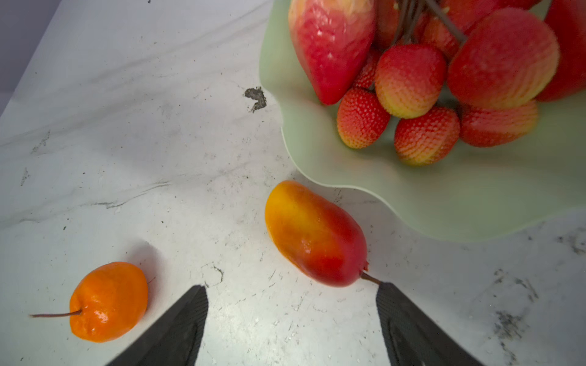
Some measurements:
Prompt: If the image is split into two equal columns numbered 0 and 1 from the left, which holds the pale green fruit bowl at (473, 197), column 0 or column 1?
Response: Column 1

Prompt: In a 1x2 grid whose cells are indexed by decreasing x, which cell contains the pale green fruit bowl at (473, 197), column 0 or column 1?
Response: Column 0

Prompt: Which direction, right or left, do you sweep the strawberry at (363, 117) to get it farther from the gripper, as the camera sees it?
Response: Right

